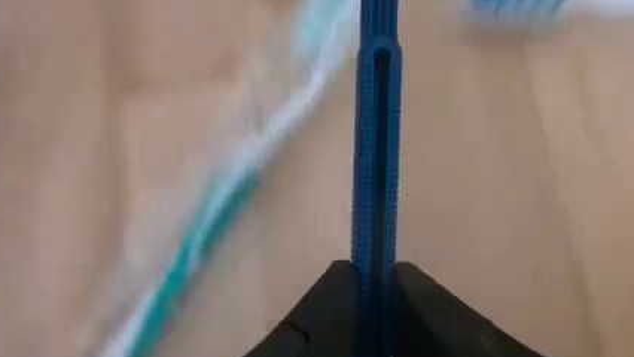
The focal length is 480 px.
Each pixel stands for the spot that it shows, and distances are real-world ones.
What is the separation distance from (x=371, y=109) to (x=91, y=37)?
0.12 metres

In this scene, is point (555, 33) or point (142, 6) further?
point (142, 6)

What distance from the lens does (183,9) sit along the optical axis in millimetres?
176

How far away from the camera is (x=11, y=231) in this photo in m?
0.17

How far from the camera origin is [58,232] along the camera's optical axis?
163 mm

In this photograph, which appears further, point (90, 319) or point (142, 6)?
point (142, 6)

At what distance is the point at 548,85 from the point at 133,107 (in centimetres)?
13.7

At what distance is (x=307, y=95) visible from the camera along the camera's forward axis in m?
0.16

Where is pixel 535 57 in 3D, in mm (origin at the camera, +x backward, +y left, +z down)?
(-152, -69, -38)

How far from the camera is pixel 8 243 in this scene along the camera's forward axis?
0.16 metres

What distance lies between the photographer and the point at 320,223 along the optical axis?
0.492 feet

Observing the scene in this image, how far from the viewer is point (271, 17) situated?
6.68 inches

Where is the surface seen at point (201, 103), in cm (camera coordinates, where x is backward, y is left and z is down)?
(-16.6, 3.9, -2.5)

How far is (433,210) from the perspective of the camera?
0.478 feet

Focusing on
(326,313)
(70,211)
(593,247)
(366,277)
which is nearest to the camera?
(326,313)

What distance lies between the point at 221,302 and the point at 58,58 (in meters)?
0.11
